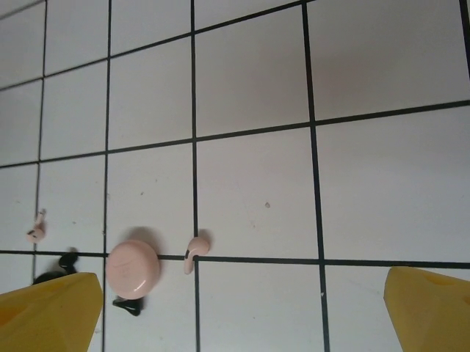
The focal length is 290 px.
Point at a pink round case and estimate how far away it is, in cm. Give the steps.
Pixel: (133, 268)
Edges: (112, 289), (153, 248)
Size in the image = sqrt((153 - 112)**2 + (289 - 248)**2) = 58 px
Physical size ~ 4.8 cm
Distance = focal length * physical size / size in the image = 290 * 4.8 / 58 = 24.0 cm
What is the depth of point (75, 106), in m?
0.31
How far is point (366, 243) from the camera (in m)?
0.19
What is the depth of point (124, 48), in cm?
29.2
